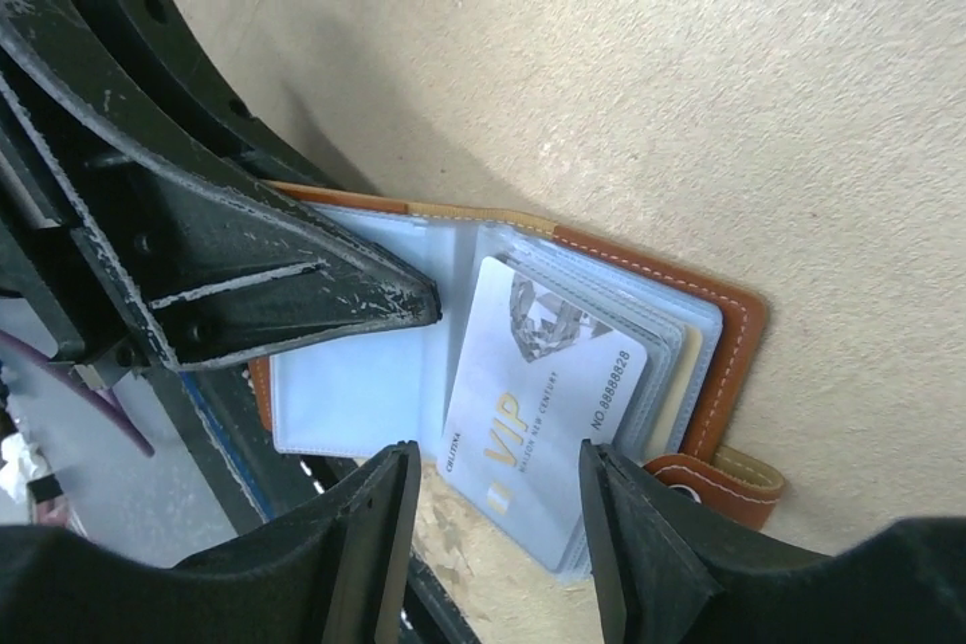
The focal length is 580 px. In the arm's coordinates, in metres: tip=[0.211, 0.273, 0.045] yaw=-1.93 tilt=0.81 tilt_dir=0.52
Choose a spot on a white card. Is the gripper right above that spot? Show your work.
White card: at (549, 369)
Spot straight below the gripper: (544, 406)
Error right in the image ≈ 0.001 m
Error up in the image ≈ 0.011 m
Image right, in the arm's axes = (cos(yaw), sin(yaw)) = (cos(-1.93), sin(-1.93)) = (-0.352, -0.936)
Image up, in the arm's axes = (-sin(yaw), cos(yaw)) = (0.936, -0.352)
Move = error right · image right + error up · image up = 0.001 · (-0.352, -0.936) + 0.011 · (0.936, -0.352) = (0.010, -0.005) m
New position = tip + move = (0.211, 0.273) + (0.010, -0.005) = (0.221, 0.268) m
Distance to move = √(0.010² + (-0.005)²) = 0.011 m
Lined up (within 0.02 m)? 0.011 < 0.02, so yes
